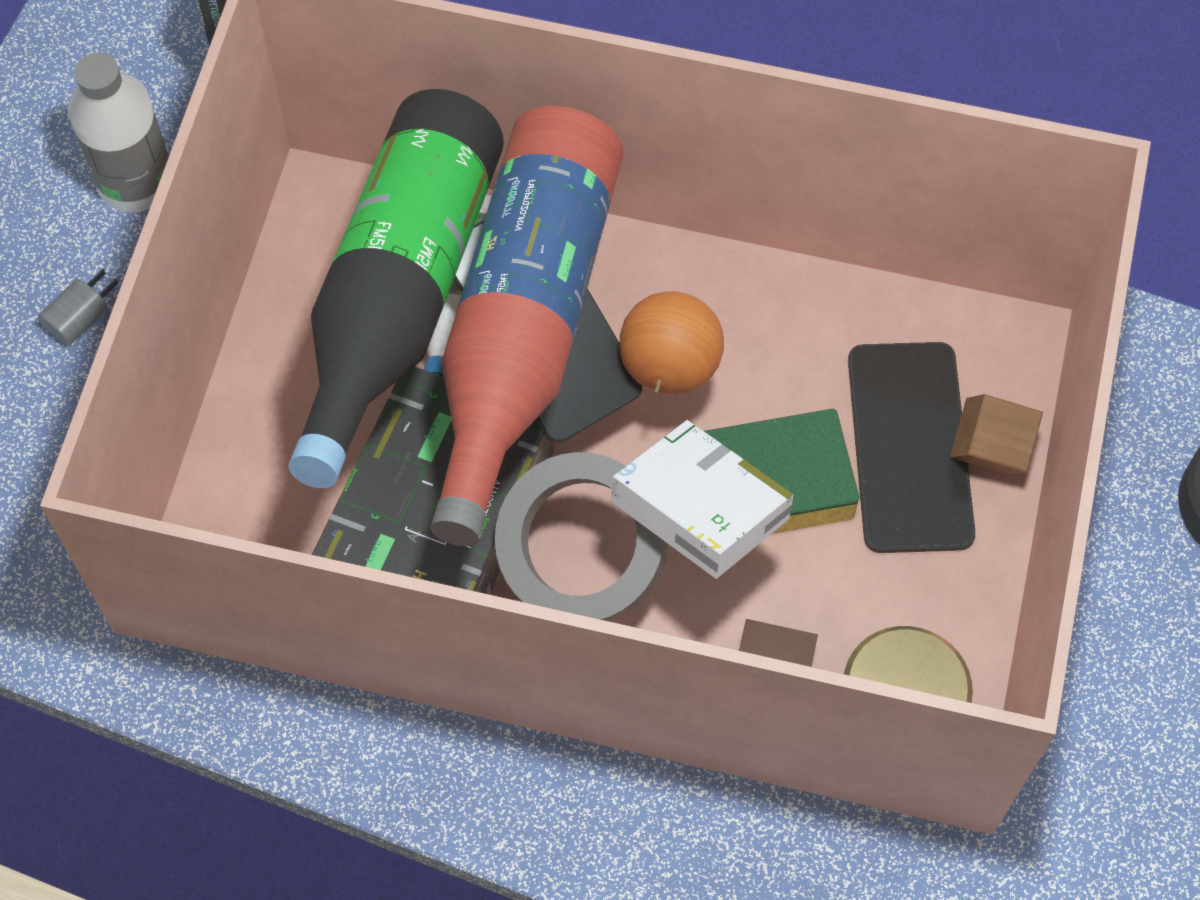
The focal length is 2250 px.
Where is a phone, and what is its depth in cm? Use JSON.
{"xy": [909, 448], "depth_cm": 156.5}
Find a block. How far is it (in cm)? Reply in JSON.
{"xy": [996, 434], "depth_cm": 152.2}
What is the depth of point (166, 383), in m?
1.493
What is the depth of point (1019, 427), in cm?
152.5
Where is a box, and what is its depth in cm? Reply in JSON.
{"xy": [701, 498], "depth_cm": 140.9}
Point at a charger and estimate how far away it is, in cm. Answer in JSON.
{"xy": [75, 309], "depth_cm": 159.5}
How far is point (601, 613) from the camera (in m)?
1.443
